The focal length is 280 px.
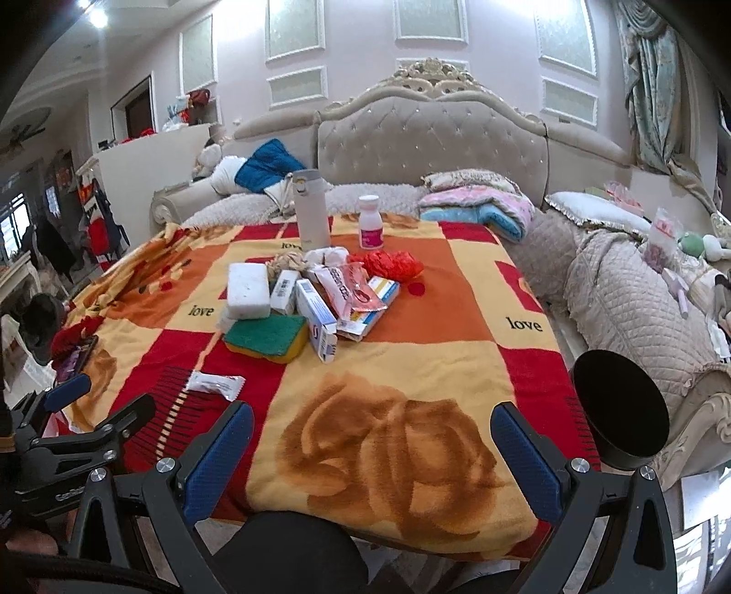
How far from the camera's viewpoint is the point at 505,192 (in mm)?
1049

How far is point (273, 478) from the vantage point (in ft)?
0.704

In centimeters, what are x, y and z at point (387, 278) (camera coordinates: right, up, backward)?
(3.1, 7.0, -42.9)

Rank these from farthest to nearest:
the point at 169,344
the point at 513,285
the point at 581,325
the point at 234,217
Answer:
the point at 234,217
the point at 581,325
the point at 513,285
the point at 169,344

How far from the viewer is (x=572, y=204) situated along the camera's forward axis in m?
1.156

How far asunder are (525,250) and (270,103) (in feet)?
6.674

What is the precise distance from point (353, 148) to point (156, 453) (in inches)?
70.05

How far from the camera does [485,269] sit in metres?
0.478

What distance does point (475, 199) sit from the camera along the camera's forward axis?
1.002m

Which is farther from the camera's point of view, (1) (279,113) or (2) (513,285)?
(1) (279,113)

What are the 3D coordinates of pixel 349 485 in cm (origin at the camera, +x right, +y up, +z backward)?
(-1.5, -13.6, -21.1)

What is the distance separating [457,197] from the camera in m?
1.053

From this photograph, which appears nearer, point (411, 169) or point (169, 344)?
point (169, 344)

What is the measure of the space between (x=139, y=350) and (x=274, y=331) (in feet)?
0.873

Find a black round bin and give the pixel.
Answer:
(618, 411)

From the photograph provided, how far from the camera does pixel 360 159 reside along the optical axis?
1.529 metres

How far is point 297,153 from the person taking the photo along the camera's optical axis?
5.406 feet

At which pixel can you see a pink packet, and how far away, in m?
(340, 285), 0.352 m

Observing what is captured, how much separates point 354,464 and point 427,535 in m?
0.091
